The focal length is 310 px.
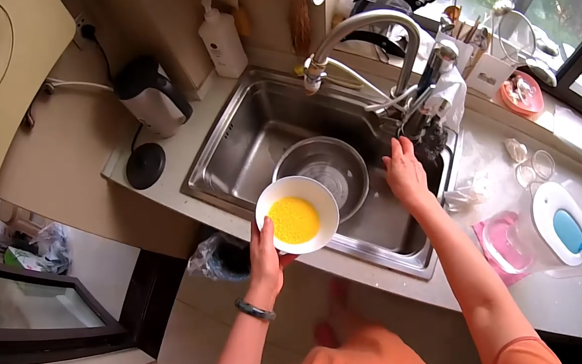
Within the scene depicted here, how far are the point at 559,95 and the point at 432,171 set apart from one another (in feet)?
1.718

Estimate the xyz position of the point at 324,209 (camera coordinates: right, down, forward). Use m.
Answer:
(0.059, 0.049, 0.536)

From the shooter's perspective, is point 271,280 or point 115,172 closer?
point 271,280

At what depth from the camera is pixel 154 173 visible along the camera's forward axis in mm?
800

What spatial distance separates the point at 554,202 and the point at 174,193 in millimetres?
894

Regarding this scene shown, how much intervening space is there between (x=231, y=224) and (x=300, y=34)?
20.10 inches

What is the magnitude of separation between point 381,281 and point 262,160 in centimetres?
56.3

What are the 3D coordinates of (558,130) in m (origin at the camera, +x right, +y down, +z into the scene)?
(0.772, -0.166, 0.623)

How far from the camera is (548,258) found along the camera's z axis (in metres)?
0.493

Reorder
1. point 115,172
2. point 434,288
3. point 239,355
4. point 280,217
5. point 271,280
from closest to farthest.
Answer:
1. point 239,355
2. point 271,280
3. point 280,217
4. point 434,288
5. point 115,172

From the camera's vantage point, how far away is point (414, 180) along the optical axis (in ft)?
1.668

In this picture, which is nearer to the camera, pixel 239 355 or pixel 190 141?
pixel 239 355

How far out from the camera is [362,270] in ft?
2.169

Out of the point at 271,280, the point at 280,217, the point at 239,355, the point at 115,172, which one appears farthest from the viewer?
the point at 115,172

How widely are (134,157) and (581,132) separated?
137.3 cm

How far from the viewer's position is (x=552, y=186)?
1.400ft

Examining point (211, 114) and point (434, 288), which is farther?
point (211, 114)

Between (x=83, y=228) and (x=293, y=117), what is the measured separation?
917 millimetres

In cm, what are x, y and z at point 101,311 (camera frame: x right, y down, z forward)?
(-114.2, 72.4, 140.9)

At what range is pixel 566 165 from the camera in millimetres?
692

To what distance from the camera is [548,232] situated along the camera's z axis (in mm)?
401

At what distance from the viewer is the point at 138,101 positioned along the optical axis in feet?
2.278

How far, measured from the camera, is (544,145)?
0.698m
